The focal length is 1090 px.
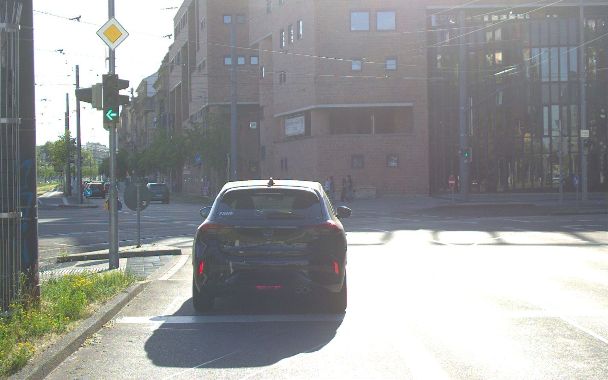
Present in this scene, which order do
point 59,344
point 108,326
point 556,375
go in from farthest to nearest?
1. point 108,326
2. point 59,344
3. point 556,375

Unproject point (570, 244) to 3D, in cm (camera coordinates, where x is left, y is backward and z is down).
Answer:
(-600, -2428, 129)

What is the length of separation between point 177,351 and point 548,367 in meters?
3.17

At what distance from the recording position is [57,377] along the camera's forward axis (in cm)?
817

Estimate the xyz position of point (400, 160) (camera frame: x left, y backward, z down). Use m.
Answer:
(-6.87, -75.93, -1.80)

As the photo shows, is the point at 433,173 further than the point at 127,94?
Yes

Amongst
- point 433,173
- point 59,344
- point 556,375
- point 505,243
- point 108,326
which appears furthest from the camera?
point 433,173

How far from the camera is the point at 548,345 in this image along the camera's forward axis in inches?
382

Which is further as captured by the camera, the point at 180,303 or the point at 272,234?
the point at 180,303

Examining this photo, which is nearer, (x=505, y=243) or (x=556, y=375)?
(x=556, y=375)

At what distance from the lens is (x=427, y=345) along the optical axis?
9723 millimetres

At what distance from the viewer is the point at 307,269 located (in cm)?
1121

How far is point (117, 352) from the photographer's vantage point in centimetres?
929

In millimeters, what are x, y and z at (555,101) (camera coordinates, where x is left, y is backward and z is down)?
(-16735, -71501, -5556)

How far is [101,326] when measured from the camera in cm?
1024

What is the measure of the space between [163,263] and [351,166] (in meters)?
56.0

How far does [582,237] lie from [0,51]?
18582 millimetres

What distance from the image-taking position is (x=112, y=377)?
833 cm

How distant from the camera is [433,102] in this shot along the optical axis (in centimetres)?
7442

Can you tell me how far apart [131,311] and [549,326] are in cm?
453

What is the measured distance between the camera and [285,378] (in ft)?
27.0

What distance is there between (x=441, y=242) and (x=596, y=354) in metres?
15.4

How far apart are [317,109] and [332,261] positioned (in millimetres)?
67199
